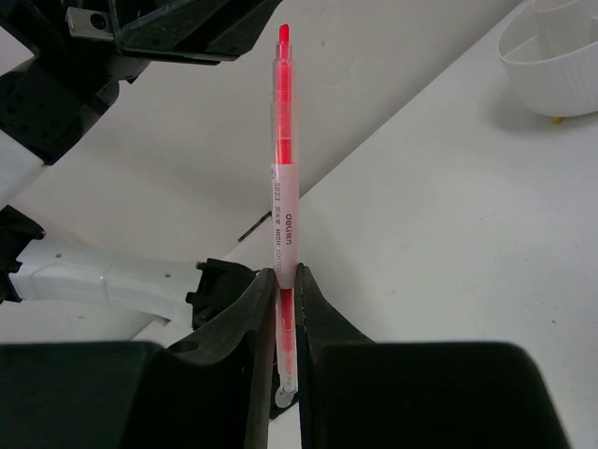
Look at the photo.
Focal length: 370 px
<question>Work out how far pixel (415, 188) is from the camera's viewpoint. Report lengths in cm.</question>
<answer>Pixel (415, 188) sits about 51.2 cm away.</answer>
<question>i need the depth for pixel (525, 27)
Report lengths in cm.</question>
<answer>Roughly 40.5 cm from the viewpoint.</answer>
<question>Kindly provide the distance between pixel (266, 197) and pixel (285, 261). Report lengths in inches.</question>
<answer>Around 23.8 in, point to point.</answer>
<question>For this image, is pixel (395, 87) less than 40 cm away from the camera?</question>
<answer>no</answer>
